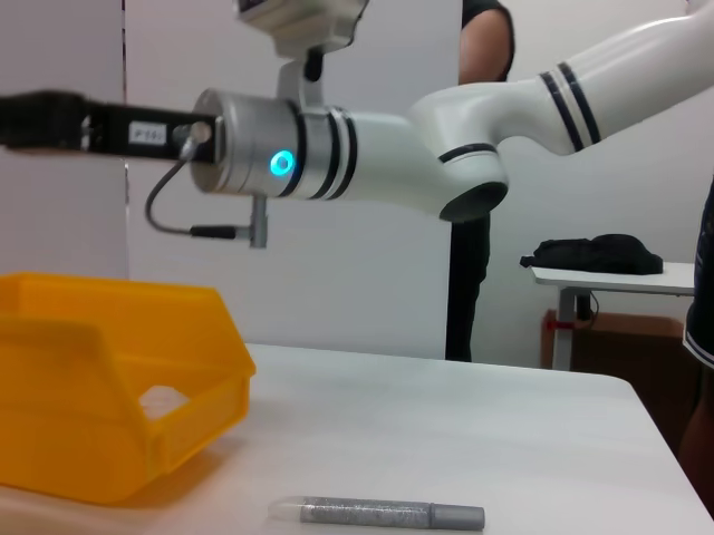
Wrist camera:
Question: How far is the point at (498, 344) from me, looking through this camera?
A) 2637 millimetres
B) 5691 millimetres
Answer: A)

Question: What distance is the point at (151, 511) from the camera at?
A) 423 millimetres
B) 882 millimetres
C) 1837 millimetres
Answer: A)

Question: Is distance camera to the point at (56, 229) smaller than 300 millimetres?
A) Yes
B) No
Answer: B)

